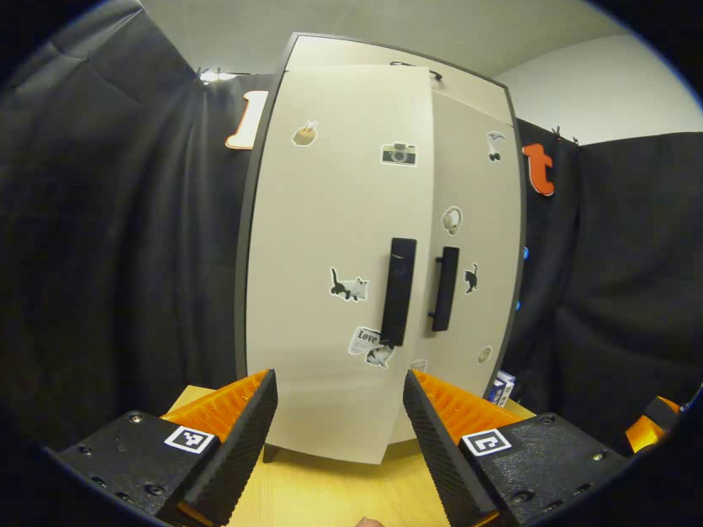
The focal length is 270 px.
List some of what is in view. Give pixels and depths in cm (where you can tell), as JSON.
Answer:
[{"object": "yellow wood-grain table", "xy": [345, 504]}, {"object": "shoe cabinet", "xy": [386, 202], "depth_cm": 33.3}]

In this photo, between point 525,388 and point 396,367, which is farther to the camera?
point 525,388

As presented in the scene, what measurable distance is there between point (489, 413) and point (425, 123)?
1.215ft

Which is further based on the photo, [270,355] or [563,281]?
[563,281]

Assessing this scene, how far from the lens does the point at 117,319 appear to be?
1.647 feet

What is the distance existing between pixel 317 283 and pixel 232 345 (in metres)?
0.726

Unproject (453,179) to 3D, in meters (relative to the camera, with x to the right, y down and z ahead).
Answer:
(0.169, -0.155, 0.398)

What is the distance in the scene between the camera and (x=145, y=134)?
0.526 m

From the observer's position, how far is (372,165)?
335 millimetres

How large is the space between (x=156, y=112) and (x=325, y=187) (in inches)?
28.86

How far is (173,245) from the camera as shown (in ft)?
2.536

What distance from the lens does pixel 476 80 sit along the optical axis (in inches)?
15.34

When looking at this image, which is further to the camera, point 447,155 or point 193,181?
point 193,181

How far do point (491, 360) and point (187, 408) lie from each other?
0.560 meters

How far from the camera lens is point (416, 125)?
316mm

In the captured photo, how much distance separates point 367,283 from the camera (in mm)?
344

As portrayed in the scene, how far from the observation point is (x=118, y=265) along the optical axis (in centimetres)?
51.8

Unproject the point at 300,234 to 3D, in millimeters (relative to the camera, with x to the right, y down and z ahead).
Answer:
(-69, -44, 358)
